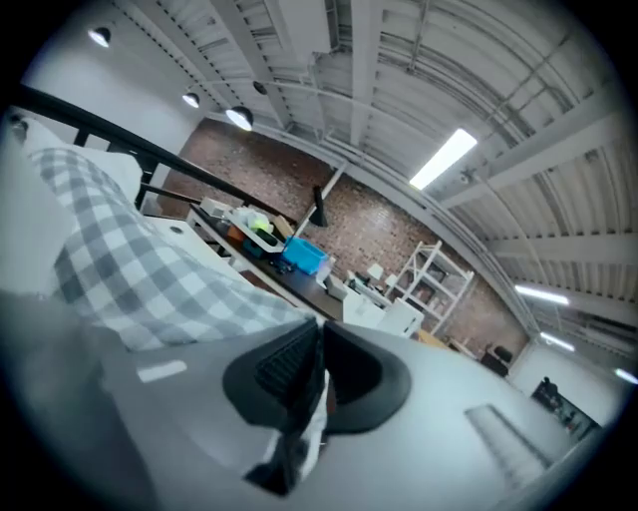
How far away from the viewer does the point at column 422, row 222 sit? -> 2.65 m
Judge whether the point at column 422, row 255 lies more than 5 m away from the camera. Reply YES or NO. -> NO
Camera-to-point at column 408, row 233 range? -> 2.70 m
